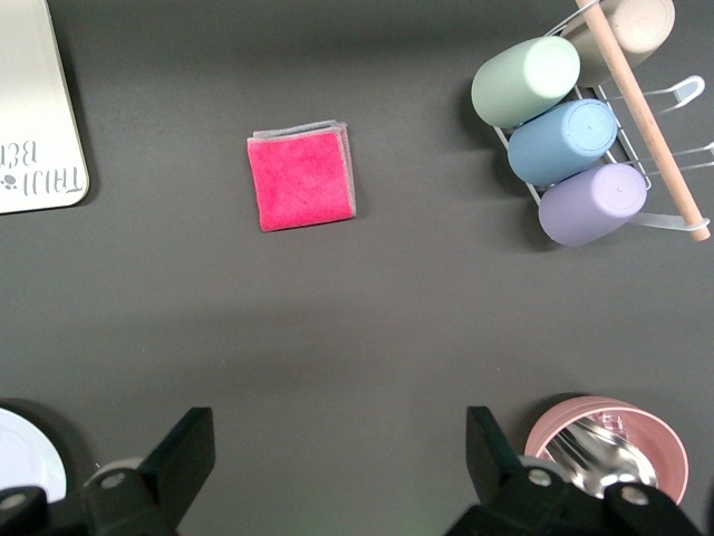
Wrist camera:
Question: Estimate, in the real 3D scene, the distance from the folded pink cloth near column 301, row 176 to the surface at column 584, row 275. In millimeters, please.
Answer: 393 millimetres

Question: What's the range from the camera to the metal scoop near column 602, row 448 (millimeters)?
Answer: 555 millimetres

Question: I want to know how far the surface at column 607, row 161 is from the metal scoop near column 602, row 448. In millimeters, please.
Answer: 369 millimetres

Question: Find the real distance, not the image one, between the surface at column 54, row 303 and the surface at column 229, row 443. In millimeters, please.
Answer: 314 millimetres

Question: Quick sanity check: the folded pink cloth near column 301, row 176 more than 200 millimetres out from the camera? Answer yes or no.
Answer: yes

